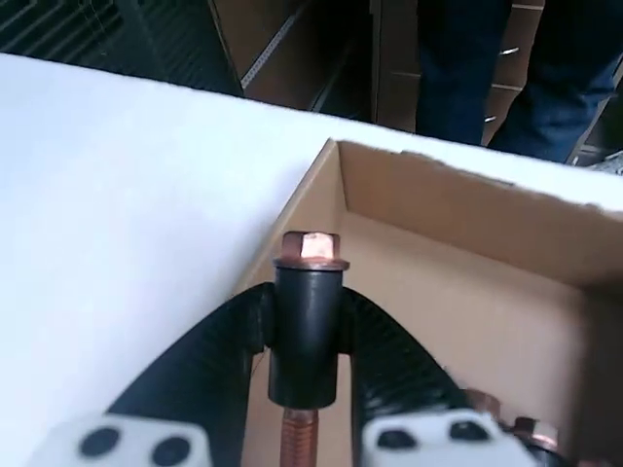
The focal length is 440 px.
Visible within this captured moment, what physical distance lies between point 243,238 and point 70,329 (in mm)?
94

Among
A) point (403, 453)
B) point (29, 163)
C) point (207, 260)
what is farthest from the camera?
point (29, 163)

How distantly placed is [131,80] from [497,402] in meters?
0.319

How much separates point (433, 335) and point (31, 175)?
26.1 cm

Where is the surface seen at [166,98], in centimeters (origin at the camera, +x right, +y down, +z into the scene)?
(-10.8, -9.6, 31.4)

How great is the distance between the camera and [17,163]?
28.6 cm

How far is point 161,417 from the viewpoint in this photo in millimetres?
81

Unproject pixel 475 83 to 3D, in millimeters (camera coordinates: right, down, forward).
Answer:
(273, -263, 769)

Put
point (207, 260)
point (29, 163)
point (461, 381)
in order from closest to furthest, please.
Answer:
point (461, 381), point (207, 260), point (29, 163)

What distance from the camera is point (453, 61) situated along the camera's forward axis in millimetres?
739

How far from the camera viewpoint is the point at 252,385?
189mm

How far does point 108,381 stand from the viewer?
19.8 centimetres

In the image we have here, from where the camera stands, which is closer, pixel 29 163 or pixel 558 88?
pixel 29 163

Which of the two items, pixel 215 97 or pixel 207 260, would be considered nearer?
pixel 207 260

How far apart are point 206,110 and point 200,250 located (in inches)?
4.56

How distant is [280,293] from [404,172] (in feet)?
0.319

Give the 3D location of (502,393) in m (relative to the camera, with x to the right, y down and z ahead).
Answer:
(0.075, 0.065, 0.180)

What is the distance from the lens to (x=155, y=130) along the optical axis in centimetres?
29.5

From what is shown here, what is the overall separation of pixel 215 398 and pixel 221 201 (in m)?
0.179

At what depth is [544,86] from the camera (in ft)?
2.290

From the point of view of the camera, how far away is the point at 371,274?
216 mm

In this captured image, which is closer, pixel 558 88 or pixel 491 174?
pixel 491 174

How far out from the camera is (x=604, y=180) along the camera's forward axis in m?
0.237
